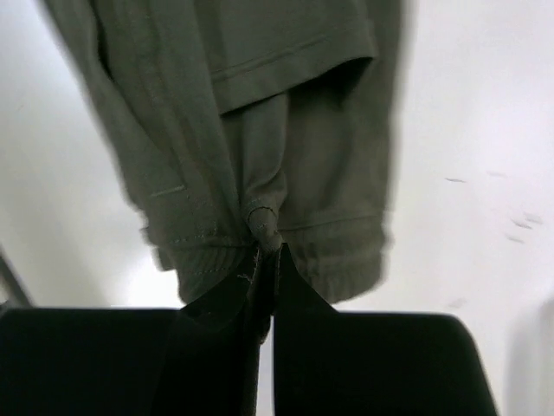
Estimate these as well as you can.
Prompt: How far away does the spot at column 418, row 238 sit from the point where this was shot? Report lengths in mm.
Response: 301

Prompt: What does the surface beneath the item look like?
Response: It is a pale, whitish surface with a few faint marks on it.

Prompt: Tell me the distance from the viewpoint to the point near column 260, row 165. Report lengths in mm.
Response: 183

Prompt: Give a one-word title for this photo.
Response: Fabric

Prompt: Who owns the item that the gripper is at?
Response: The photo can't show who owns it, so I can't tell.

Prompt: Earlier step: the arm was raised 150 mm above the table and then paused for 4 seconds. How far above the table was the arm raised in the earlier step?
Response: 150 mm

